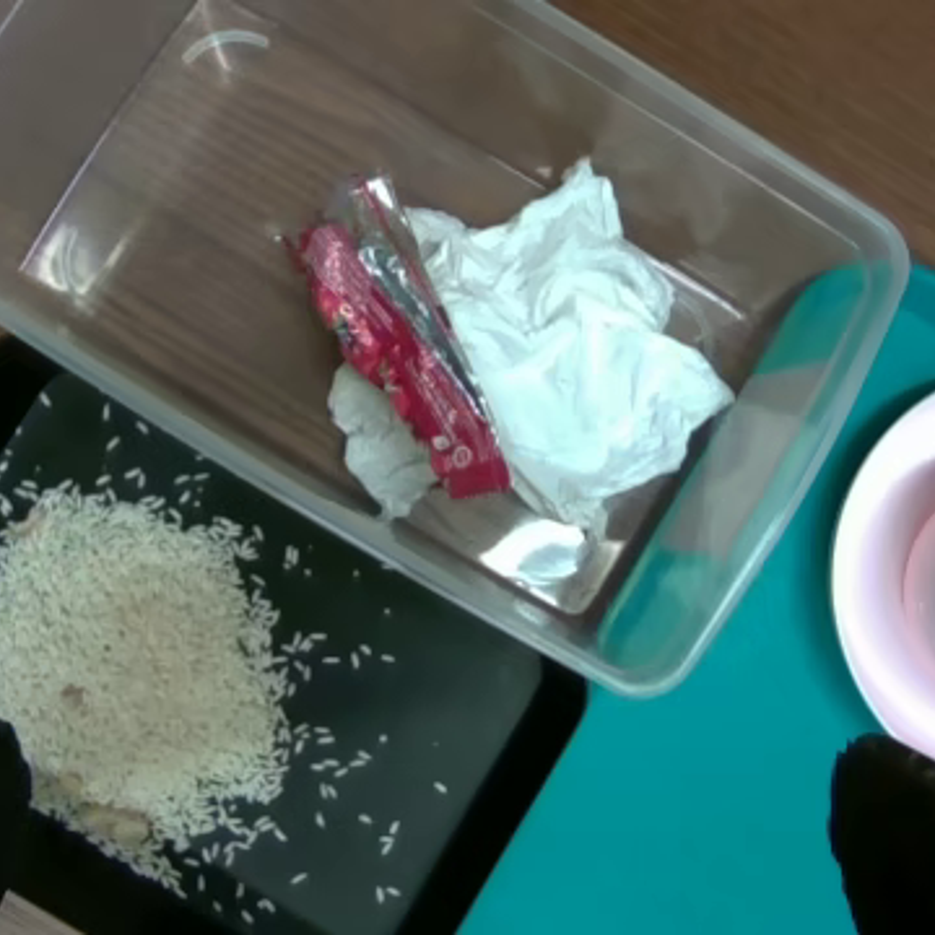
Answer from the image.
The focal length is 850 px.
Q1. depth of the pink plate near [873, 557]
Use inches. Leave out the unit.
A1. 14

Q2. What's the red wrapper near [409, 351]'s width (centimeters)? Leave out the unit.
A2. 4

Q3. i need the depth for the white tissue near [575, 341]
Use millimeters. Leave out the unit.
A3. 344

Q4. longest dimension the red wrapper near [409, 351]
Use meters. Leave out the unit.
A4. 0.12

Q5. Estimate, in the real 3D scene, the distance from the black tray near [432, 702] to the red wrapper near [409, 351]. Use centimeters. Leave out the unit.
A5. 15

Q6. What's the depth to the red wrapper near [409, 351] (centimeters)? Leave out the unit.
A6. 32

